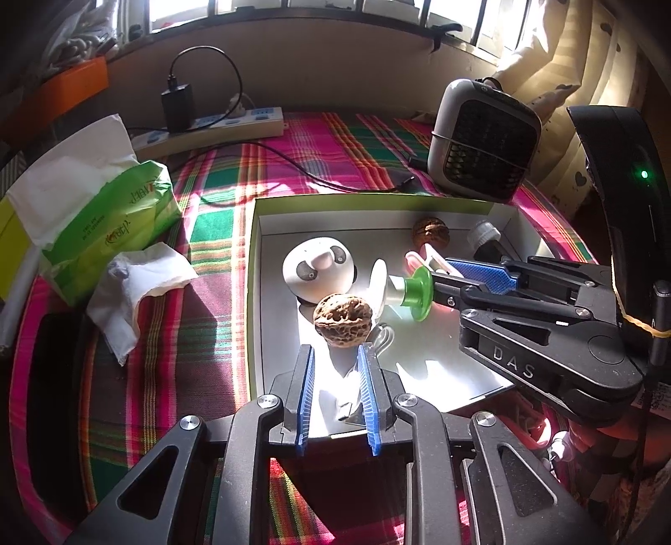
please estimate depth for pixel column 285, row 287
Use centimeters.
Approx. 16.1 centimeters
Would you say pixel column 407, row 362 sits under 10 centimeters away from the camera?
No
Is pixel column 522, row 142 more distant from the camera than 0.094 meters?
Yes
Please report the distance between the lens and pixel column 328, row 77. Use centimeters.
Approx. 37.3 centimeters
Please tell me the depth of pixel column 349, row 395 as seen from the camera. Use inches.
Approx. 4.8 inches
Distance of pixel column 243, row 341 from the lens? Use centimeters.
Approx. 13.9 centimeters
